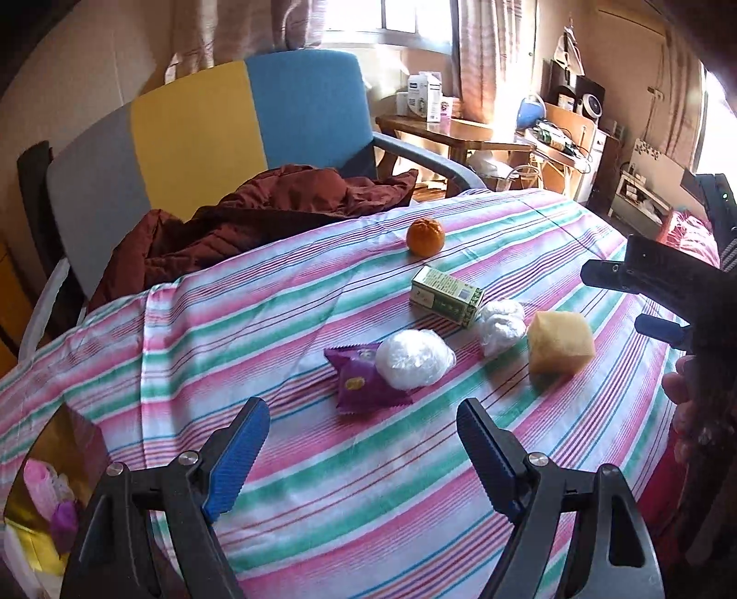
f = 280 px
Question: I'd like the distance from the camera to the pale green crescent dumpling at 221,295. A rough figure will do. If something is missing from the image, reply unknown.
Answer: unknown

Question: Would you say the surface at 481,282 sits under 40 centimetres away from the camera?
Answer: Yes

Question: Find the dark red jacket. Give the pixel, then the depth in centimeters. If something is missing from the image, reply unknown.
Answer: 239,216, 43 centimetres

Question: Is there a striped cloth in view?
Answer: Yes

